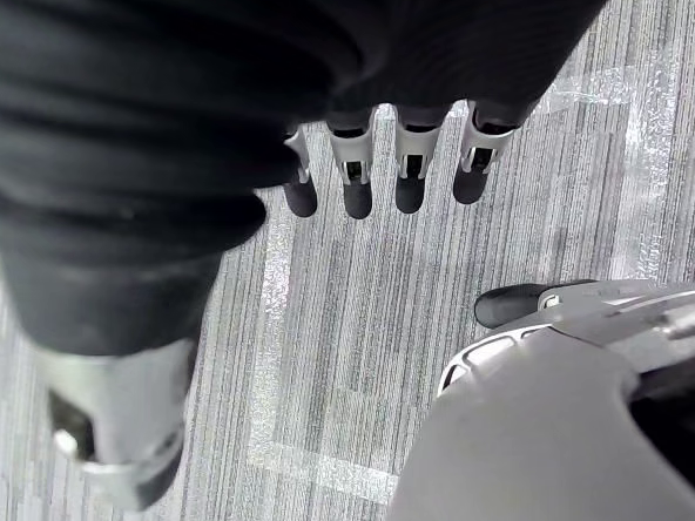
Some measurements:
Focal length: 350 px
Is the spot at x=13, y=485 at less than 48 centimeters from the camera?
no

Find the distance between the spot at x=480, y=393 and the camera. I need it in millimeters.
Maybe 122 millimeters.

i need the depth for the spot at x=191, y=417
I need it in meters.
Estimated at 0.730 meters.

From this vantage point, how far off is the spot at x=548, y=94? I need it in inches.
The spot at x=548, y=94 sits about 21.3 inches away.

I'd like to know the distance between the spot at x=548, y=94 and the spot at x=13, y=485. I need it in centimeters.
About 151.4 centimeters.

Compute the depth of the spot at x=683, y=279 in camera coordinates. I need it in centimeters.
The spot at x=683, y=279 sits about 48.6 centimeters away.

